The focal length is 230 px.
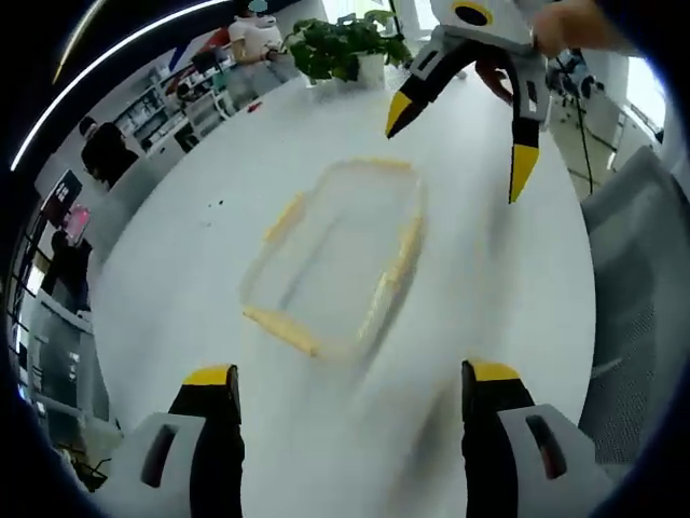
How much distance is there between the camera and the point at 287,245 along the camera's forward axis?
271 millimetres

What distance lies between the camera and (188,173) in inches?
21.13

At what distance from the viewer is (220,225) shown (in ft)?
1.088

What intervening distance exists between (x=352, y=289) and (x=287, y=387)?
11.4cm

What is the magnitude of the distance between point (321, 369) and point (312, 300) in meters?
0.070

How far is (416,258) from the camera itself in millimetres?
224

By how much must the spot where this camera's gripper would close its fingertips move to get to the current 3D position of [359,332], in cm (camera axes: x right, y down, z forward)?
(1.0, 1.4, 7.3)

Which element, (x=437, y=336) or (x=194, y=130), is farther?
(x=194, y=130)

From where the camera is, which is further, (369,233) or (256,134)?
(256,134)

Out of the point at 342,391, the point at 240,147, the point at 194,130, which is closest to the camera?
the point at 342,391

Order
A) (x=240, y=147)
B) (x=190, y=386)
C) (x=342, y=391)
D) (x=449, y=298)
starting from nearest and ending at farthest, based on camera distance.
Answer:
(x=190, y=386) < (x=342, y=391) < (x=449, y=298) < (x=240, y=147)

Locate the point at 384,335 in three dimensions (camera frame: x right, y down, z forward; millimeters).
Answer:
(29, 65, 192)

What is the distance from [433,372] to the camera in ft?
0.539

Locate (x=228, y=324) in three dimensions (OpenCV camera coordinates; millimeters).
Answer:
(-142, 74, 230)

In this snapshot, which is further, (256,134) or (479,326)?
(256,134)

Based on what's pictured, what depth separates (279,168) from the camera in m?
0.375

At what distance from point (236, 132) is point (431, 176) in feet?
2.143

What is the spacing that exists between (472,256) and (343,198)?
0.577 ft

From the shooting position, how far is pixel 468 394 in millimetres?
78

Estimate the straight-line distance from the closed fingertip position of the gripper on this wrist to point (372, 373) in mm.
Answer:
71

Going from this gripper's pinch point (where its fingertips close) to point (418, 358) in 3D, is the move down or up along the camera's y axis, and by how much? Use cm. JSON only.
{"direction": "down", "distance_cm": 3.2}

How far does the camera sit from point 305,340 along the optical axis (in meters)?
0.130

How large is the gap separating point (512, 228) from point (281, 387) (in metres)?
0.297

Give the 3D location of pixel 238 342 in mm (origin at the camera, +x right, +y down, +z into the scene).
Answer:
(-121, 89, 216)

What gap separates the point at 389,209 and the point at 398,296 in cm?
11.0

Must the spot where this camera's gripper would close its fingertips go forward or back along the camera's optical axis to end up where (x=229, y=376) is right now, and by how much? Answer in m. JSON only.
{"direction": "back", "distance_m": 0.041}

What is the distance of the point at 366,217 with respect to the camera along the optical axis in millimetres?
267
